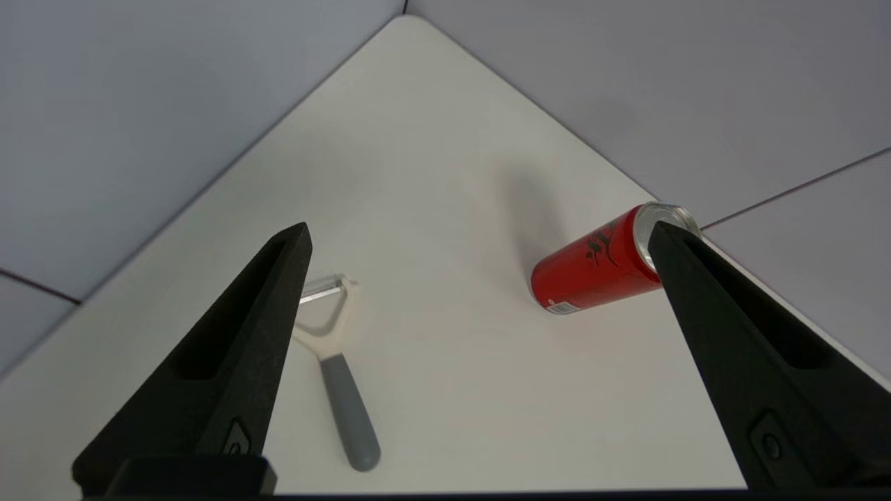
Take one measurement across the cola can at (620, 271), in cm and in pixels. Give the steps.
Physical size: about 5.3 cm
Endpoints: (597, 229), (634, 295)
Size in pixels = sqrt((634 - 597)^2 + (295 - 229)^2) = 76 px
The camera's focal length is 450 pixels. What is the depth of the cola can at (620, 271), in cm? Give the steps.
Distance = focal length * physical size / size in pixels = 450 * 5.3 / 76 = 31.4 cm
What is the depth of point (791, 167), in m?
0.381
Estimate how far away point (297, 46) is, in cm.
34.8
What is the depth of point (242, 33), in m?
0.280
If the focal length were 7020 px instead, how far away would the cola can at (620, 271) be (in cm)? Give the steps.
Distance = focal length * physical size / size in pixels = 7020 * 5.3 / 76 = 489.6 cm
